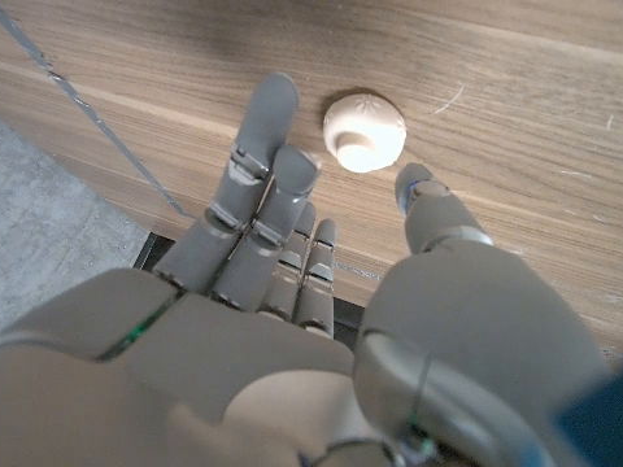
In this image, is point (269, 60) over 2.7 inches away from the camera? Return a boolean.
true
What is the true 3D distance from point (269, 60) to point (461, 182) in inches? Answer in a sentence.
distance from point (269, 60) to point (461, 182) is roughly 5.8 inches
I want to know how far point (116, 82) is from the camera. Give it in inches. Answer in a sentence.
Point (116, 82) lies at roughly 9.1 inches from the camera.
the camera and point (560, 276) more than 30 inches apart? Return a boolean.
false
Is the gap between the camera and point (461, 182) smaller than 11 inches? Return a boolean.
true
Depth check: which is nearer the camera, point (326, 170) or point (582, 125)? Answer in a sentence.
Measured from the camera, the closer of point (326, 170) and point (582, 125) is point (582, 125).
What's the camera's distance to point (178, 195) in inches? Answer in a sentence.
The distance between the lens and point (178, 195) is 16.6 inches.
